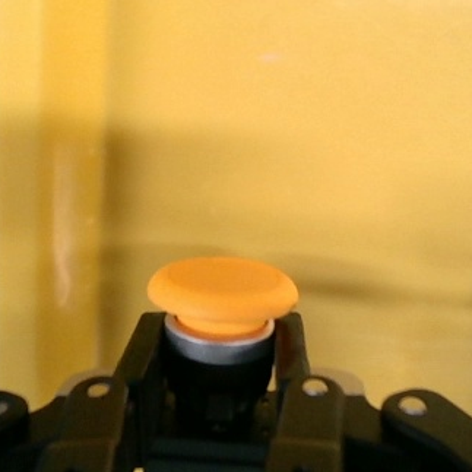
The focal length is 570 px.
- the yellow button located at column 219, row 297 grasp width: 3.7 centimeters
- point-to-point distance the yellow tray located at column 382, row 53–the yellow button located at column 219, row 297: 9.3 centimeters
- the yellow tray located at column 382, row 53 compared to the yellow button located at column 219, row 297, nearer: the yellow button
